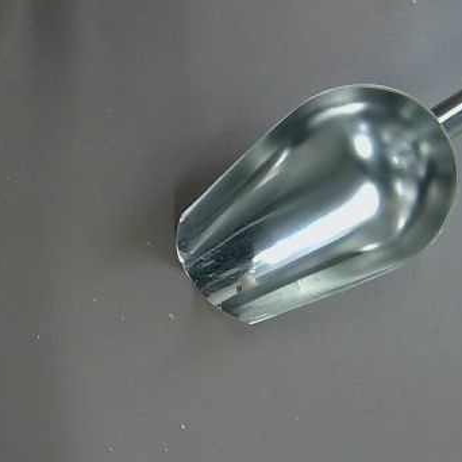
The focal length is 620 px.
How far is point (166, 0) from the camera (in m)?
0.348
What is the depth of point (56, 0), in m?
0.346
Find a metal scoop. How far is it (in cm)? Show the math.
Pixel: (343, 191)
Opposite edges: (336, 87), (444, 222)
Size in pixels = √((444 − 336)² + (222 − 87)²) = 173 px
Real size ≈ 9.0 cm
Distance from the camera = focal length × real size / size in pixels = 620 × 9.0 / 173 = 32.3 cm
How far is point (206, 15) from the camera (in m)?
0.349
